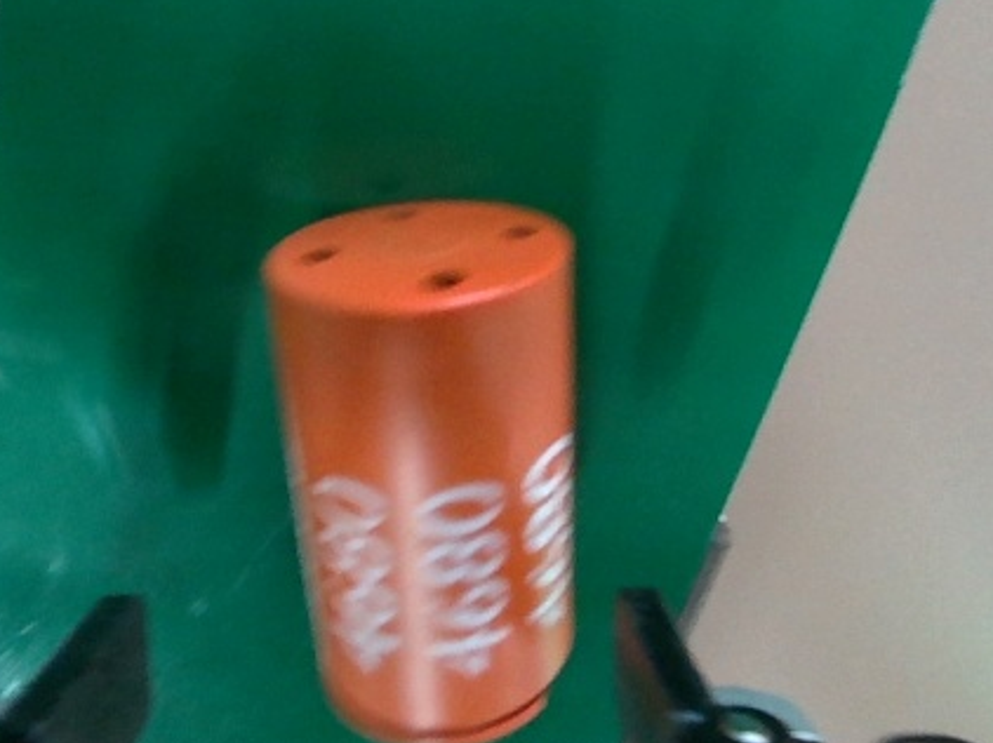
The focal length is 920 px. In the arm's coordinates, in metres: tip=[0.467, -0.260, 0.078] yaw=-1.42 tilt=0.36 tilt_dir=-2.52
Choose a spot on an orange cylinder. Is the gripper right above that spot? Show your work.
Orange cylinder: pixel (422, 313)
Spot straight below the gripper: (385, 622)
Gap right in the picture ≈ 0.006 m
Gap up in the picture ≈ 0.070 m
Picture right, in the arm's axes = (cos(yaw), sin(yaw)) = (cos(-1.42), sin(-1.42)) = (0.150, -0.989)
Picture up, in the arm's axes = (-sin(yaw), cos(yaw)) = (0.989, 0.150)
Move = gap right × picture right + gap up × picture up = 0.006 × (0.150, -0.989) + 0.070 × (0.989, 0.150) = (0.070, 0.005) m
Target = tip + move = (0.467, -0.260) + (0.070, 0.005) = (0.537, -0.255) m
Distance to move = √(0.070² + 0.005²) = 0.070 m
Lined up (within 0.02 m)? 0.070 ≥ 0.02, so no
